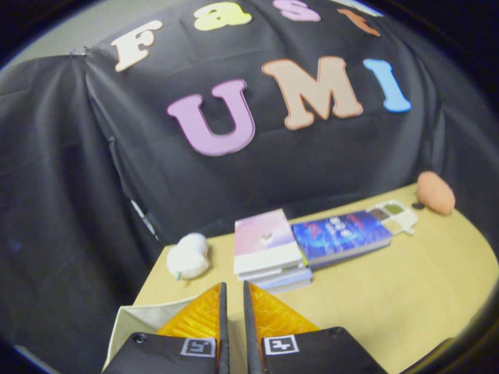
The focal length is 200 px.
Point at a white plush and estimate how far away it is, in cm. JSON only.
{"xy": [188, 256], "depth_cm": 54.0}
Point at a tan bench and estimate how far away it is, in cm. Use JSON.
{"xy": [385, 293], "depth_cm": 31.1}
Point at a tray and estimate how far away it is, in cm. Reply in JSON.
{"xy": [394, 216], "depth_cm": 50.1}
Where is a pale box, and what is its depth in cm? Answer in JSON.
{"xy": [140, 323], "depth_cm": 31.8}
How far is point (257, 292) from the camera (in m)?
0.12
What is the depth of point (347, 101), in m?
0.54
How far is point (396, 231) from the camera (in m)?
0.45
